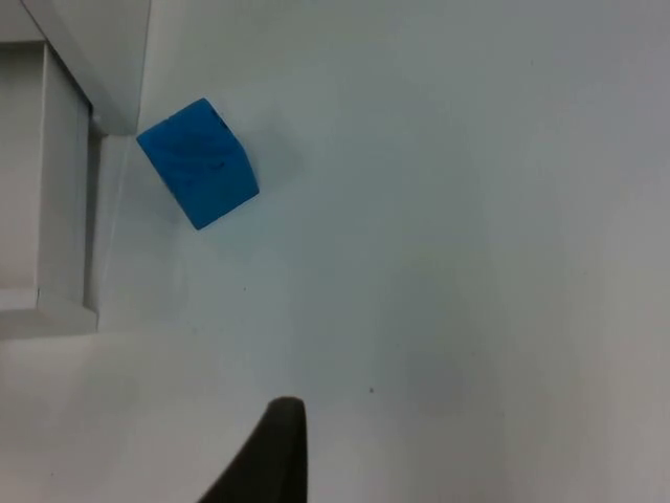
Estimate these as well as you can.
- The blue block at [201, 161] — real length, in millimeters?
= 68
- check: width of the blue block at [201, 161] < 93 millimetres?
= Yes
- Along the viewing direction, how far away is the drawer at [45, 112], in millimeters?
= 358
